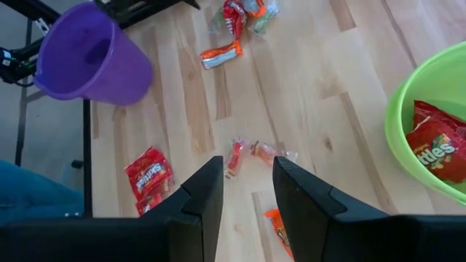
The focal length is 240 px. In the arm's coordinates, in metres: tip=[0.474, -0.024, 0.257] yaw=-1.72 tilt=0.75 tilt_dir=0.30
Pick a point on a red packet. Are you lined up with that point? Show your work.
Red packet: pixel (148, 171)
Spot straight below the gripper: (306, 192)
Gap right in the picture: about -0.264 m
Gap up in the picture: about 0.039 m
Picture right, in the arm's axes = (cos(yaw), sin(yaw)) = (cos(-1.72), sin(-1.72)) = (-0.149, -0.989)
Picture up, in the arm's axes = (-sin(yaw), cos(yaw)) = (0.989, -0.149)
Move = gap right * picture right + gap up * picture up = -0.264 * (-0.149, -0.989) + 0.039 * (0.989, -0.149) = (0.078, 0.255) m
Target = tip + move = (0.474, -0.024) + (0.078, 0.255) = (0.552, 0.231) m
Length of the move = sqrt(0.078^2 + 0.255^2) = 0.267 m
Lined up (within 0.02 m)? 0.267 >= 0.02, so no
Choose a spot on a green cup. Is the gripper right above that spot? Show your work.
Green cup: pixel (434, 86)
Spot straight below the gripper: (306, 192)
Gap right in the picture: about 0.156 m
Gap up in the picture: about 0.113 m
Picture right, in the arm's axes = (cos(yaw), sin(yaw)) = (cos(-1.72), sin(-1.72)) = (-0.149, -0.989)
Picture up, in the arm's axes = (-sin(yaw), cos(yaw)) = (0.989, -0.149)
Move = gap right * picture right + gap up * picture up = 0.156 * (-0.149, -0.989) + 0.113 * (0.989, -0.149) = (0.089, -0.171) m
Target = tip + move = (0.474, -0.024) + (0.089, -0.171) = (0.563, -0.195) m
Length of the move = sqrt(0.089^2 + (-0.171)^2) = 0.193 m
Lined up (within 0.02 m)? 0.193 >= 0.02, so no
